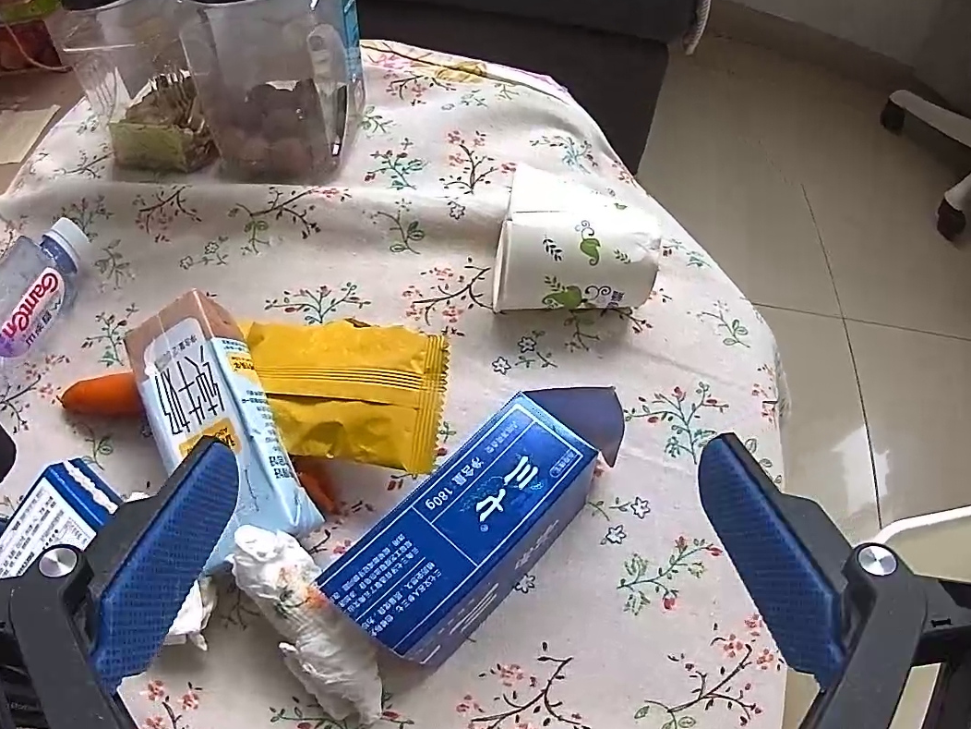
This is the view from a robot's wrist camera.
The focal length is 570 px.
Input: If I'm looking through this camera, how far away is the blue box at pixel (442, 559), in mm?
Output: The camera is 179 millimetres from the blue box at pixel (442, 559).
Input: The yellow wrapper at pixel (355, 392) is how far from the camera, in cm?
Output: Maybe 22.9 centimetres.
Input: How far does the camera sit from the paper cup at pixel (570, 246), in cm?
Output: Approximately 27.9 centimetres.
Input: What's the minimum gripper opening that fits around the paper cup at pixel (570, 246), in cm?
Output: It's about 8.2 centimetres across.
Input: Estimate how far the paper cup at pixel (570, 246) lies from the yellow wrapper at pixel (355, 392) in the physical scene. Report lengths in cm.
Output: It's about 12.6 centimetres.
